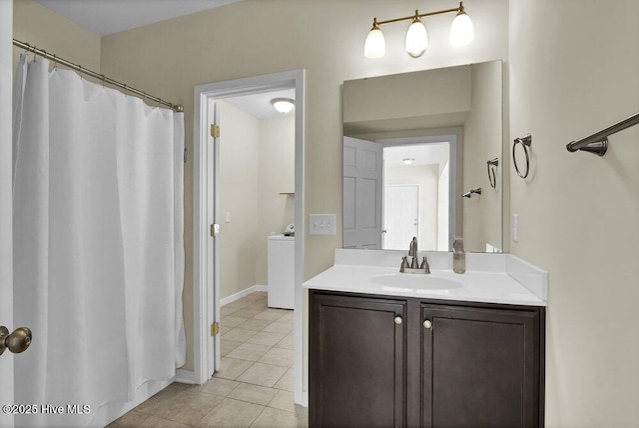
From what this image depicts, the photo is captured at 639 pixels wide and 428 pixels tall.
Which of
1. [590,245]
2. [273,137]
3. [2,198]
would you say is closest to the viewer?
[2,198]

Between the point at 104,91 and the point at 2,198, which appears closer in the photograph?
the point at 2,198

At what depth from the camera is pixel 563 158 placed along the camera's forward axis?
1053mm

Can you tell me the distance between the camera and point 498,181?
5.65 ft

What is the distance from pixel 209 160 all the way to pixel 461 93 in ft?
5.40

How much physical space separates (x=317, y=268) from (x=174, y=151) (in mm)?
1214

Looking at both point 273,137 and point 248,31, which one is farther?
point 273,137

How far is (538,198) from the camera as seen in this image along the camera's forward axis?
128cm

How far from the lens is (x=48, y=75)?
1479 millimetres

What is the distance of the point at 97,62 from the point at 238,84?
4.10 feet

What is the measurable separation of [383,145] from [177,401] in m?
1.99

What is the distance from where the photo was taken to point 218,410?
1939 millimetres

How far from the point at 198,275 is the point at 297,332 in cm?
79

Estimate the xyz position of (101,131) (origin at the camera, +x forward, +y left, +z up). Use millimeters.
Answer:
(1715, 1130, 426)

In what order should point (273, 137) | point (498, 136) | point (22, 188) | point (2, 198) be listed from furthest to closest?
point (273, 137)
point (498, 136)
point (22, 188)
point (2, 198)

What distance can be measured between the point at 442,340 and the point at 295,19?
195cm

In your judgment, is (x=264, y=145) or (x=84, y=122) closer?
(x=84, y=122)

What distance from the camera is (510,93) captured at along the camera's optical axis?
1.67 m

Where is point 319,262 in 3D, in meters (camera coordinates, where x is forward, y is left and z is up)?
(2.01, 0.00, -0.29)

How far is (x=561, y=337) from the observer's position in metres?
1.05

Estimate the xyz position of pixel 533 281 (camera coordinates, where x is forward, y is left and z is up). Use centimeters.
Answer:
(128, -83, -26)

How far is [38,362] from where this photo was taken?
141cm

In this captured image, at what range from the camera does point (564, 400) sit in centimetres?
103
